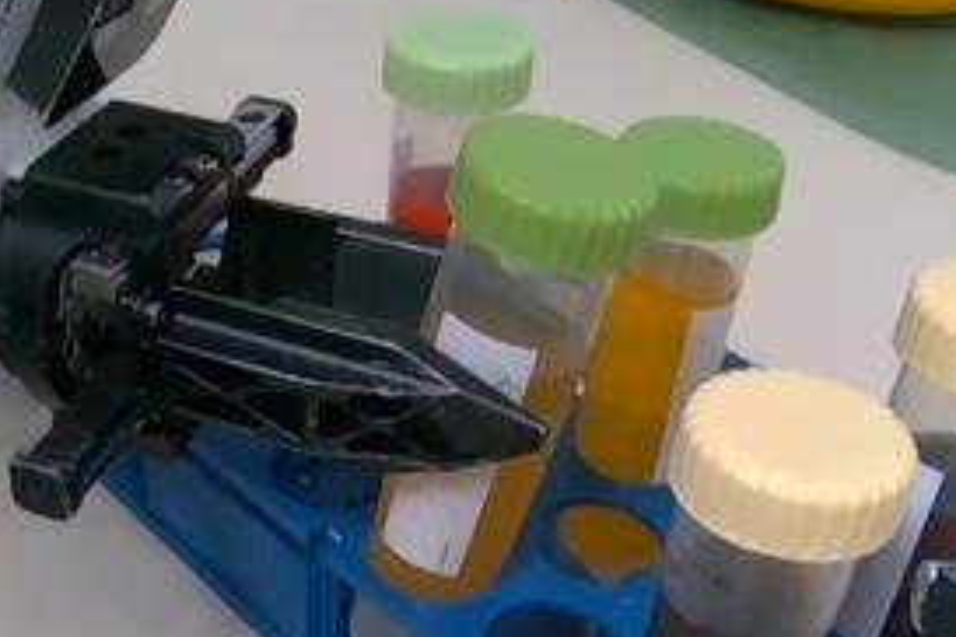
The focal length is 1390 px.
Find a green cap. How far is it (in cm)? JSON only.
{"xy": [453, 61], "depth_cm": 30.2}
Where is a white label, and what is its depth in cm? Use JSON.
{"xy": [439, 509], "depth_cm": 26.6}
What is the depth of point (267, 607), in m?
0.323
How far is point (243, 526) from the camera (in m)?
0.316
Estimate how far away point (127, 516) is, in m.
0.360
